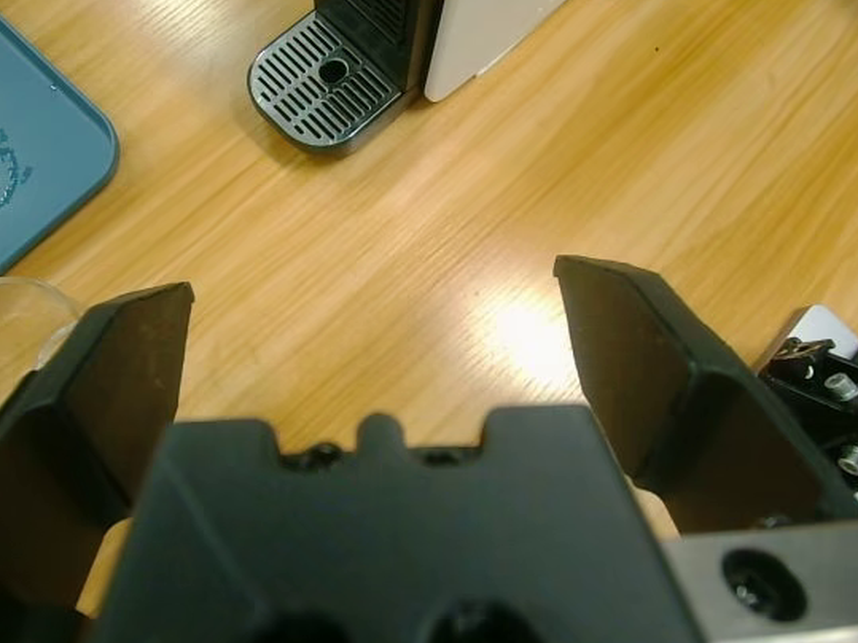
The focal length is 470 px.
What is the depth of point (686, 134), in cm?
33.6
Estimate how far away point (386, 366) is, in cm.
29.5
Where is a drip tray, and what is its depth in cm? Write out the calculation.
Position in the image: (315, 88)
Opposite edges: (272, 42), (364, 135)
Span in the image = sqrt((364 - 272)^2 + (135 - 42)^2) = 131 px
Real span: about 8.6 cm
Distance from the camera = focal length * real span / span in the image = 470 * 8.6 / 131 = 30.9 cm
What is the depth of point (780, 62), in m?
0.353
